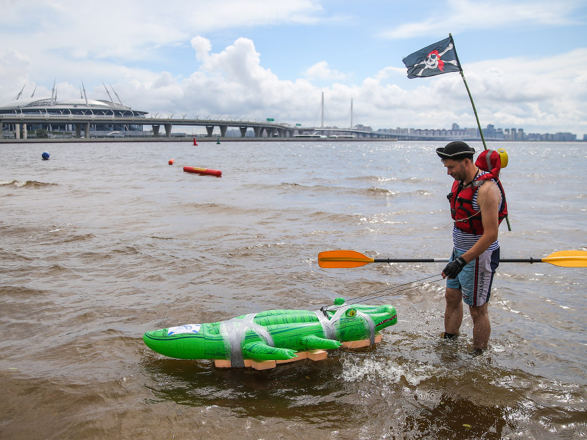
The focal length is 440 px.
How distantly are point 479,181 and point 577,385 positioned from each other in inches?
86.9

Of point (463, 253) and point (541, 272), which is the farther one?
point (541, 272)

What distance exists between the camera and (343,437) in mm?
3546

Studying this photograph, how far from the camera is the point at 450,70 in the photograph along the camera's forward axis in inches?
224

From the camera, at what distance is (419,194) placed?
63.5 feet

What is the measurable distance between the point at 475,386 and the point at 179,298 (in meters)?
4.06

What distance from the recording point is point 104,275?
7342mm

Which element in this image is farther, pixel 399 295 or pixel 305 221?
pixel 305 221

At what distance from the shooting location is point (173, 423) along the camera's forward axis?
3.65 meters

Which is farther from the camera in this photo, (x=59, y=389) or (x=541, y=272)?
(x=541, y=272)

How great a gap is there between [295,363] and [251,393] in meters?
0.72

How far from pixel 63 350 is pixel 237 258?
4088 millimetres

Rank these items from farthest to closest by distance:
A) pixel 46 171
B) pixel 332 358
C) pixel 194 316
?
pixel 46 171, pixel 194 316, pixel 332 358

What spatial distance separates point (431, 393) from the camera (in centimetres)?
418

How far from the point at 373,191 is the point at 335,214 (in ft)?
21.6

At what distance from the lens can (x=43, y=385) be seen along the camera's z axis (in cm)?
411

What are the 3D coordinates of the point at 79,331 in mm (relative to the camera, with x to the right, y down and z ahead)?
(-2581, 1349, 5283)

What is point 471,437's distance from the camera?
3600mm

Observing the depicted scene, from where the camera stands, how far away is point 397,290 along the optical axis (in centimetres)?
704

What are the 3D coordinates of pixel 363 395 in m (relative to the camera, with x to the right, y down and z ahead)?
(0.65, 1.62, 4.13)

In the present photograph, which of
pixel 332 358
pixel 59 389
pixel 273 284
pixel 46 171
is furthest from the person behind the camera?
pixel 46 171

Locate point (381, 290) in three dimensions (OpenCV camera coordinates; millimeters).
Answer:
(1393, 1120, 7085)

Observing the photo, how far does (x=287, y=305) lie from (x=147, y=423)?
2.90 metres
